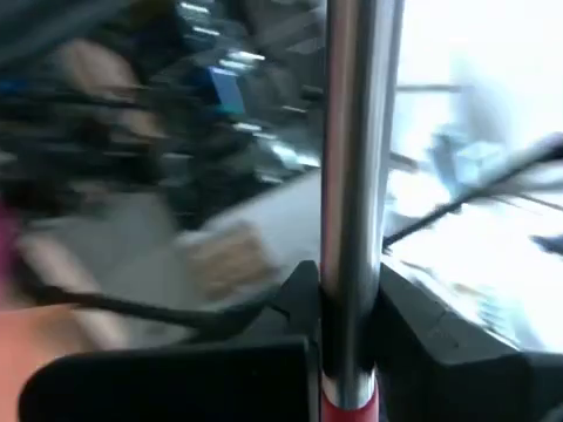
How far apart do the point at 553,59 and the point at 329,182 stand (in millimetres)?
2678

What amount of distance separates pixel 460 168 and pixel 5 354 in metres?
2.931

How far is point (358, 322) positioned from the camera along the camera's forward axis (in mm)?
81

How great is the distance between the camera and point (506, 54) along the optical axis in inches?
92.42

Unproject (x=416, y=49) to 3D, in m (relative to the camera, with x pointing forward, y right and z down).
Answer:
(3.161, 1.163, -1.385)

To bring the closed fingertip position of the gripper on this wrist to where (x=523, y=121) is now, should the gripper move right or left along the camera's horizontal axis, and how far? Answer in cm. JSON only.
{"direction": "right", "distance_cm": 164.2}

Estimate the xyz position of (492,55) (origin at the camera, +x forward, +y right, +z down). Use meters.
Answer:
(2.462, 1.439, -1.066)

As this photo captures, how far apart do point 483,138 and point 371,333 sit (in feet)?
10.637

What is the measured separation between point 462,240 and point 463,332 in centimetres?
387.3

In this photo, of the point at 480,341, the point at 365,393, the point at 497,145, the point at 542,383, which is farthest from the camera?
the point at 497,145

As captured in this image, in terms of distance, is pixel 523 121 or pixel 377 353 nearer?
pixel 377 353

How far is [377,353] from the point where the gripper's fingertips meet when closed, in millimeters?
27

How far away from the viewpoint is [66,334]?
653mm

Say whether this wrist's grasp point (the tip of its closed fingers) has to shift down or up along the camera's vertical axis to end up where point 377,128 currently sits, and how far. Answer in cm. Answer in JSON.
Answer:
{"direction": "up", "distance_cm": 3.6}

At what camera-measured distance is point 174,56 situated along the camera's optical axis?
371.3cm

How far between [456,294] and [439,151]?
4.344 ft

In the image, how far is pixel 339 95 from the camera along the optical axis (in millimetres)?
68

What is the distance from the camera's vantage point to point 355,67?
65mm

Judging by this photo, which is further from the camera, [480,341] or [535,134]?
[535,134]

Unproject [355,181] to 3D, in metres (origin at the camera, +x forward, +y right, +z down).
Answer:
(0.073, 0.014, -0.006)

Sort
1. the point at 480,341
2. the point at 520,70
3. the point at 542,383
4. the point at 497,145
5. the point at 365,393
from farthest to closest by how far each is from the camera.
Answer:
1. the point at 497,145
2. the point at 520,70
3. the point at 365,393
4. the point at 480,341
5. the point at 542,383

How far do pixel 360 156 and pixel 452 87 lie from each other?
131.95 inches

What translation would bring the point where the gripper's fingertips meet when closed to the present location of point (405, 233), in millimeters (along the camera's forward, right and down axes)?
(626, 225, 25)

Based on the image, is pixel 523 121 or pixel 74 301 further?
pixel 523 121

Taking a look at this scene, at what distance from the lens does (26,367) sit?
566mm

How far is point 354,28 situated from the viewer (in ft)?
0.208

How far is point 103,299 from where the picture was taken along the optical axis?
668 millimetres
